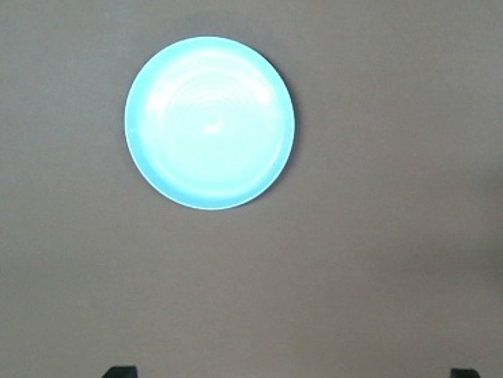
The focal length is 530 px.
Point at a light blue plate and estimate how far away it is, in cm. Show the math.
Location: (208, 105)
Endpoints: (210, 37), (210, 208)
Size in pixels = 208 - 37 = 171 px
True size ≈ 18.4 cm
Distance = focal length · true size / size in pixels = 530 · 18.4 / 171 = 57.0 cm
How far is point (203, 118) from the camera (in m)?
0.577
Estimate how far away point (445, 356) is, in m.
0.616
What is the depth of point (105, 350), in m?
0.630
